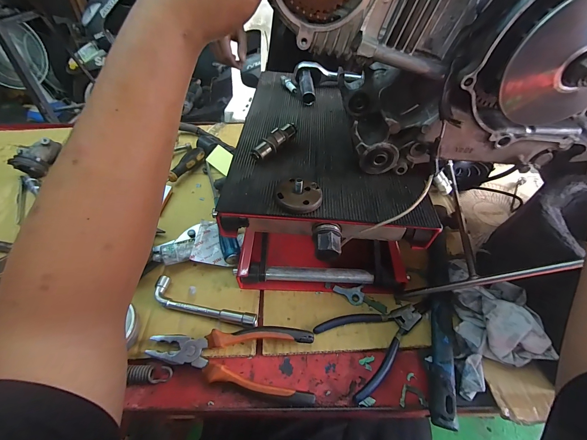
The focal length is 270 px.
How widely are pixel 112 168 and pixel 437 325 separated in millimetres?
371

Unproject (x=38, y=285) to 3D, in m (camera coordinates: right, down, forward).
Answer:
(-0.166, 0.043, 0.177)

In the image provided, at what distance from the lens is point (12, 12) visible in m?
1.255

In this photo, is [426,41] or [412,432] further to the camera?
[412,432]

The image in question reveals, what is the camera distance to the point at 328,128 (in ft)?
1.254

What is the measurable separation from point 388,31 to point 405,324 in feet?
1.050

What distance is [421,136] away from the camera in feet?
0.913

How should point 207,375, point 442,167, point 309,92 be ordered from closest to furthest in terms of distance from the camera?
point 207,375 → point 309,92 → point 442,167

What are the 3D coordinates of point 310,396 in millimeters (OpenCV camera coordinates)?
(18, 194, 298)

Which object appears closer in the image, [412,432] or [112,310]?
[112,310]

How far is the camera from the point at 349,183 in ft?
1.006

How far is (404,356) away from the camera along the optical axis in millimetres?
337

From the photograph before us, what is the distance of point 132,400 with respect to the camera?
0.309m

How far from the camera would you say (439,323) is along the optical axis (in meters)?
0.332

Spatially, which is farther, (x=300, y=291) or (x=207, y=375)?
(x=300, y=291)

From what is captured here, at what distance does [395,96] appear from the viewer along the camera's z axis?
0.308 m

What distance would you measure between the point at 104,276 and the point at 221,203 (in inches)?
4.75

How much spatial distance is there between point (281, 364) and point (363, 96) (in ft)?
1.218

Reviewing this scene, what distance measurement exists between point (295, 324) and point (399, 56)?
12.53 inches

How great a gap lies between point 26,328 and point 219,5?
25.1cm

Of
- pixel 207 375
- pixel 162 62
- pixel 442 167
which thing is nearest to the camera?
pixel 162 62

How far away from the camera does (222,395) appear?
1.033ft

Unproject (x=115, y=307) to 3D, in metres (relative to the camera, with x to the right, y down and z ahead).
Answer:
(-0.137, 0.068, 0.210)
